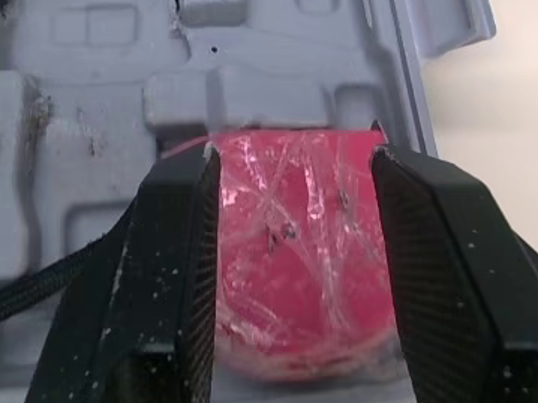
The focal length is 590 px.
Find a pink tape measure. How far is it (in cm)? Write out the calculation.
Position in the image: (306, 249)
Opposite edges: (304, 131), (310, 379)
Size in the image = √((310 − 304)² + (379 − 131)²) = 248 px
Real size ≈ 5.7 cm
Distance = focal length × real size ÷ size in the image = 590 × 5.7 ÷ 248 = 13.6 cm
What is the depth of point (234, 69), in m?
0.16
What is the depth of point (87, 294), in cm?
6.3
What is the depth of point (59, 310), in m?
0.06
